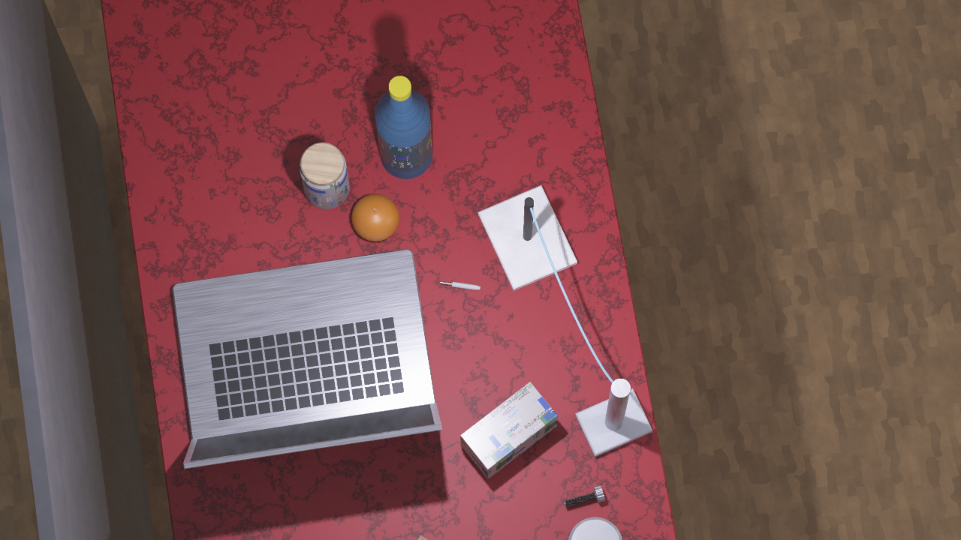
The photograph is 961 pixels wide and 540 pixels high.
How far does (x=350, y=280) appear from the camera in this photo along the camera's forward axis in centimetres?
400.3

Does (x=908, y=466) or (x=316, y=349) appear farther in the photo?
(x=908, y=466)

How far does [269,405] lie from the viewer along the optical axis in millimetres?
3955

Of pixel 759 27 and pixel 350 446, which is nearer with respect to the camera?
pixel 350 446

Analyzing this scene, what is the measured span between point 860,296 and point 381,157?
1.21 meters

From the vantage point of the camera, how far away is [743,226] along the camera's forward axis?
194.39 inches

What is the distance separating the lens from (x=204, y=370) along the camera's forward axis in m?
3.97

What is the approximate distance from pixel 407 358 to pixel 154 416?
1000 mm

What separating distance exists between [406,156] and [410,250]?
0.15m

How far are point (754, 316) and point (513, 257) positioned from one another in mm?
991

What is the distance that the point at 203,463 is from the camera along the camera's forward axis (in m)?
3.73

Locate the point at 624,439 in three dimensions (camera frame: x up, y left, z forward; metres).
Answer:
(-0.238, -0.201, 3.938)

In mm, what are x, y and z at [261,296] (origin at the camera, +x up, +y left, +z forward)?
(-38, 311, 3997)

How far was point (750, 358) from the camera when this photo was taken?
487.5 centimetres

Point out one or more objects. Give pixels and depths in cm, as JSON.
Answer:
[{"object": "plug", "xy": [462, 285], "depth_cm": 400.5}, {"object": "laptop", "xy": [304, 358], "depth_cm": 397.3}]

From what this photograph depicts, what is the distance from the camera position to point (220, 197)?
4048mm

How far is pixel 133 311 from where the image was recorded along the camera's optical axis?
16.081 feet
